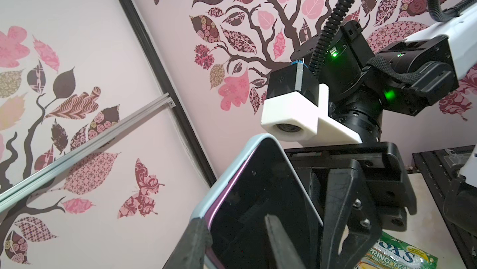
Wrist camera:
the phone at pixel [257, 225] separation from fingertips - 3.4 centimetres
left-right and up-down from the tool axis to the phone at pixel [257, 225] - right 1.5 centimetres, then down 2.3 centimetres
